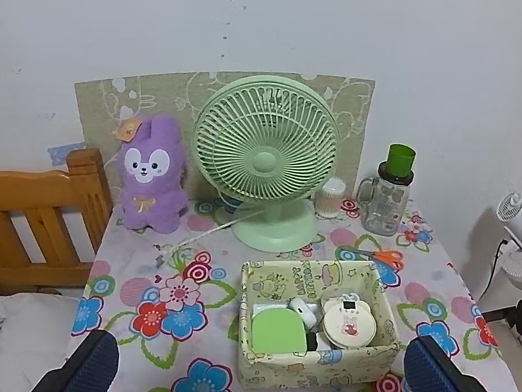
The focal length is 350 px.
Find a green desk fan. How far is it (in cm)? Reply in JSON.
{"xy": [265, 138], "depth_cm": 45.4}
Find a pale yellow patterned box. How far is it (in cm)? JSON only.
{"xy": [309, 281], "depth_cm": 51.0}
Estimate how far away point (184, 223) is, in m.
0.707
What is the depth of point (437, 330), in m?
0.515
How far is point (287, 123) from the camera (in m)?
0.438
